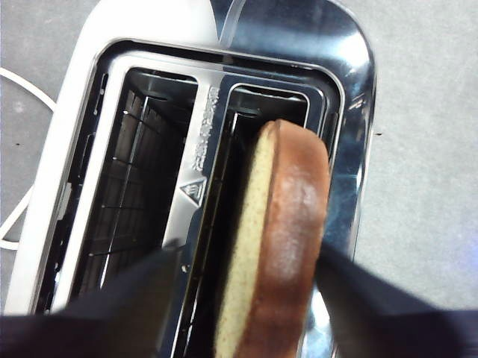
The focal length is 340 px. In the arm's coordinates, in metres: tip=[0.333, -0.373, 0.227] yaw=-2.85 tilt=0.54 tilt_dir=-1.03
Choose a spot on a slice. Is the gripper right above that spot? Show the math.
Slice: at (276, 247)
Going straight down, the gripper lands at: (247, 260)
Offset right in the image ≈ 0.013 m
Offset up in the image ≈ 0.005 m
Image right, in the arm's axes = (cos(yaw), sin(yaw)) = (cos(-2.85), sin(-2.85)) = (-0.958, -0.287)
Image up, in the arm's axes = (-sin(yaw), cos(yaw)) = (0.287, -0.958)
Move = offset right × image right + offset up × image up = 0.013 × (-0.958, -0.287) + 0.005 × (0.287, -0.958) = (-0.011, -0.009) m
Target = tip + move = (0.333, -0.373) + (-0.011, -0.009) = (0.322, -0.382) m
Length of the move = √((-0.011)² + (-0.009)²) = 0.014 m
Lined up (within 0.02 m)? 0.014 < 0.02, so yes
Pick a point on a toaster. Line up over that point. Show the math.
Toaster: at (173, 85)
Going straight down, the gripper lands at: (247, 260)
Offset right in the image ≈ -0.042 m
Offset up in the image ≈ 0.086 m
Image right, in the arm's axes = (cos(yaw), sin(yaw)) = (cos(-2.85), sin(-2.85)) = (-0.958, -0.287)
Image up, in the arm's axes = (-sin(yaw), cos(yaw)) = (0.287, -0.958)
Move = offset right × image right + offset up × image up = -0.042 × (-0.958, -0.287) + 0.086 × (0.287, -0.958) = (0.065, -0.070) m
Target = tip + move = (0.333, -0.373) + (0.065, -0.070) = (0.398, -0.443) m
Length of the move = √(0.065² + (-0.070)²) = 0.096 m
Already lined up (within 0.02 m)? 0.096 ≥ 0.02, so no
